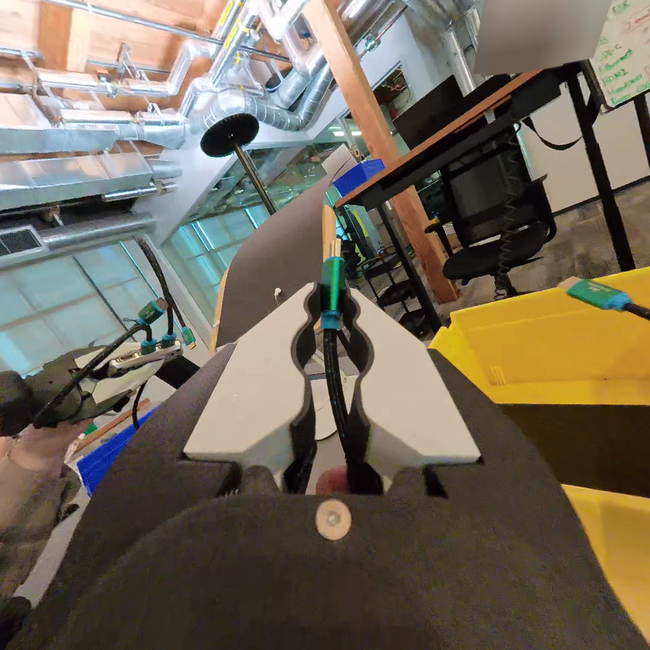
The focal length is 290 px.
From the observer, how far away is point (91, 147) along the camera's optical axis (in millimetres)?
2749

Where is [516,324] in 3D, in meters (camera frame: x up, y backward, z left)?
(0.001, -0.305, -0.203)

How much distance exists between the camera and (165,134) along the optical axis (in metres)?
3.065

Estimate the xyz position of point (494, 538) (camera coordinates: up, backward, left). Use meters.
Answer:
(-0.034, -0.048, -0.028)

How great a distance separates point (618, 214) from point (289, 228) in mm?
1652

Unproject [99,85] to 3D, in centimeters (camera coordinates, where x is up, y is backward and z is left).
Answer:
(197.4, -242.0, 185.0)

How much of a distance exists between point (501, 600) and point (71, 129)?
11.848 ft

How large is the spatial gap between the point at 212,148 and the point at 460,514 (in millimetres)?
2331

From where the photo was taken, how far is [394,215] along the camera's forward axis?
14.451 ft

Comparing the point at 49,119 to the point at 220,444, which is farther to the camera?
the point at 49,119

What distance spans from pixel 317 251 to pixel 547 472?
0.431 metres

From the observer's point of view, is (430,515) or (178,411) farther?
(178,411)

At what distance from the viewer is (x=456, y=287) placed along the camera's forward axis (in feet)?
9.180

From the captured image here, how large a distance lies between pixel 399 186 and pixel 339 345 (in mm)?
902

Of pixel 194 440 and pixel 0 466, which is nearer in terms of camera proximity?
pixel 194 440

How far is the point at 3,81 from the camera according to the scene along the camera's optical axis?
2.448 metres

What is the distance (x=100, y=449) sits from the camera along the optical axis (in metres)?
0.706

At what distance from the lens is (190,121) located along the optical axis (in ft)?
10.158

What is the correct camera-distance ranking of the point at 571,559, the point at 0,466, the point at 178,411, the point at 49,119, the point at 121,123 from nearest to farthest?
the point at 571,559, the point at 178,411, the point at 0,466, the point at 49,119, the point at 121,123

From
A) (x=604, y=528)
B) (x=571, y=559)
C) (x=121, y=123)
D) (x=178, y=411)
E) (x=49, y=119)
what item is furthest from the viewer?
(x=121, y=123)

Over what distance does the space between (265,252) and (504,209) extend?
170.9 cm

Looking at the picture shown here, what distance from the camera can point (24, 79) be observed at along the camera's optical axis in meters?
2.515

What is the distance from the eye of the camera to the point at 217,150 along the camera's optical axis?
1.944 metres
